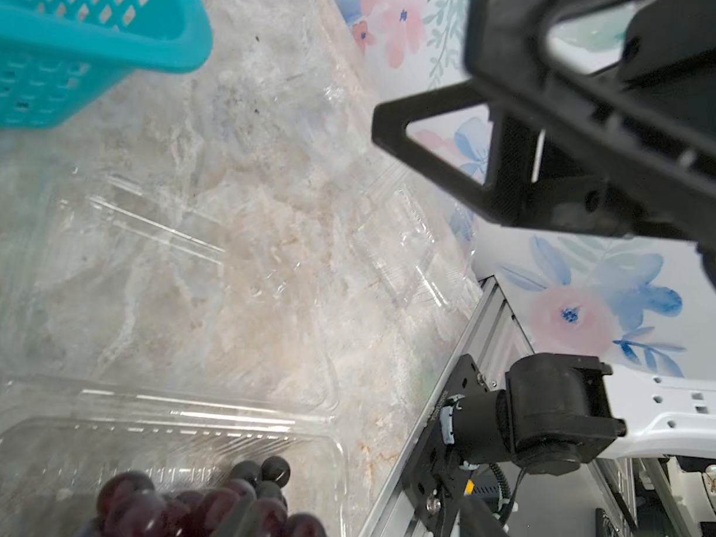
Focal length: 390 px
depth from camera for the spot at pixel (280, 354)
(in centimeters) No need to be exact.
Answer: Depth: 29 centimeters.
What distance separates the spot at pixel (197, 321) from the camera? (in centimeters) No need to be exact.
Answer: 25 centimeters or so.
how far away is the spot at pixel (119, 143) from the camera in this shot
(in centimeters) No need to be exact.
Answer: It's 25 centimeters away.
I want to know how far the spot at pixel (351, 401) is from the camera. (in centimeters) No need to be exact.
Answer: Approximately 32 centimeters.
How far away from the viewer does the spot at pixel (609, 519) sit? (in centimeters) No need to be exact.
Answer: Roughly 62 centimeters.
